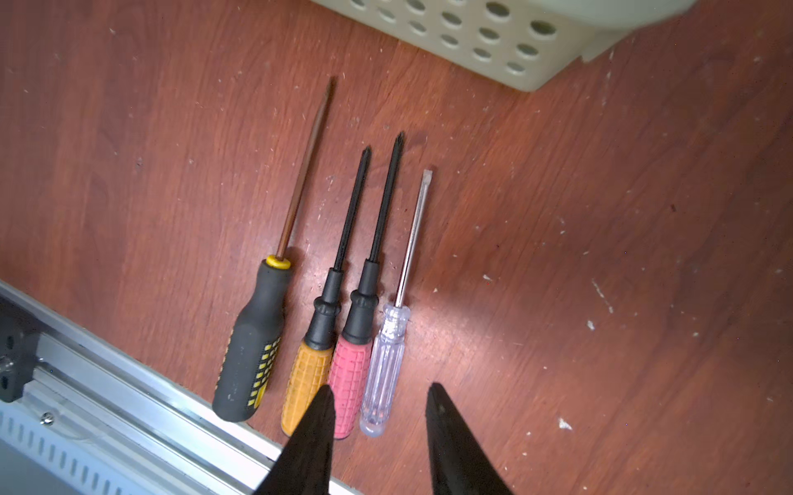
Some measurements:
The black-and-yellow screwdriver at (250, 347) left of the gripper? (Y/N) Y
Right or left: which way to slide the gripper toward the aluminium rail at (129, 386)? Left
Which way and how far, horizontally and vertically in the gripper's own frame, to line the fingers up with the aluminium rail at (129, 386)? Left by 0.192 m and down by 0.092 m
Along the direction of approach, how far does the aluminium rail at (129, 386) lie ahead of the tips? Around 0.076 m
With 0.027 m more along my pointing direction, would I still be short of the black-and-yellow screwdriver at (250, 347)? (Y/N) Y
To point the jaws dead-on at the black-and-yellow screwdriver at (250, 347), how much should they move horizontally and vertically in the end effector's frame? Left by 0.077 m and down by 0.029 m
